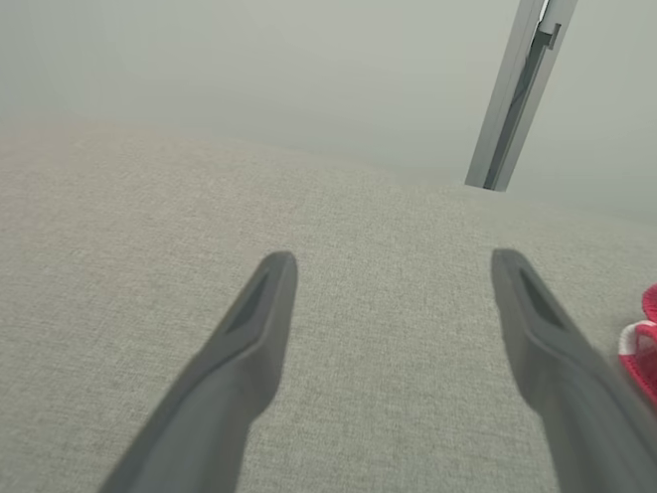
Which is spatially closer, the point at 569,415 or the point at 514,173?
the point at 569,415

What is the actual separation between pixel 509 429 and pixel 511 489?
0.093 ft

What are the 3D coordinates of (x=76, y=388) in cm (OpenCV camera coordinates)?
(-10.5, 6.0, 22.3)

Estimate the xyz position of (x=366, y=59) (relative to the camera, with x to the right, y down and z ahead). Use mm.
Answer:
(54, -269, 692)

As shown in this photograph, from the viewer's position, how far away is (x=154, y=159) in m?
0.42

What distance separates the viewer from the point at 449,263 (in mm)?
323

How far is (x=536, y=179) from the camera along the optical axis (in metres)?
0.74

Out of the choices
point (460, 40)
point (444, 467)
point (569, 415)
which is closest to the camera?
point (569, 415)

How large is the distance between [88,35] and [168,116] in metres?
0.16

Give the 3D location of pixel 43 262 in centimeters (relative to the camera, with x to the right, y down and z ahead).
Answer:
(-15.3, 0.9, 28.7)

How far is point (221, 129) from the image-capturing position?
0.79 meters

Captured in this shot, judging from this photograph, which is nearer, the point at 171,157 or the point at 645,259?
the point at 645,259

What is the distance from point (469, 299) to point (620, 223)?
0.799ft

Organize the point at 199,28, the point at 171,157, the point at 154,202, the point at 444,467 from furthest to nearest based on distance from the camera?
the point at 199,28 > the point at 171,157 > the point at 154,202 > the point at 444,467

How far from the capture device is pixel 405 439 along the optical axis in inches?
8.33

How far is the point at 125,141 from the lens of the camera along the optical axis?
1.469 ft

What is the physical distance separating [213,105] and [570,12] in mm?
537

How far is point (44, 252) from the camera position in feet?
0.97

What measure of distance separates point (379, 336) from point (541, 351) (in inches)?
7.38

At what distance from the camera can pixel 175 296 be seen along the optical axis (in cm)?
27.2

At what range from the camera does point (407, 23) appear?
657 millimetres

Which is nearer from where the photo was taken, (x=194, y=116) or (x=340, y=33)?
(x=340, y=33)

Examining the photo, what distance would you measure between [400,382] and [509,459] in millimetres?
60
